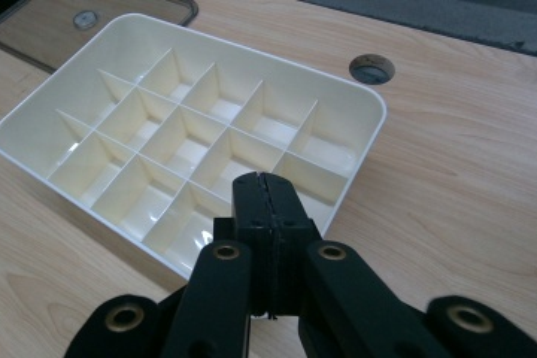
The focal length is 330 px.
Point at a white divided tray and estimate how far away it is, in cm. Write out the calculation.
Location: (172, 111)
Endpoints: (129, 239), (232, 44)
Size in pixels = sqrt((232 - 129)**2 + (239 - 44)**2) = 221 px
True size ~ 20.8 cm
Depth = focal length * true size / size in pixels = 330 * 20.8 / 221 = 31.1 cm
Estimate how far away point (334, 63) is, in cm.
38.2
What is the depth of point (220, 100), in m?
0.37
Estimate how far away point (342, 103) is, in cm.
28.3
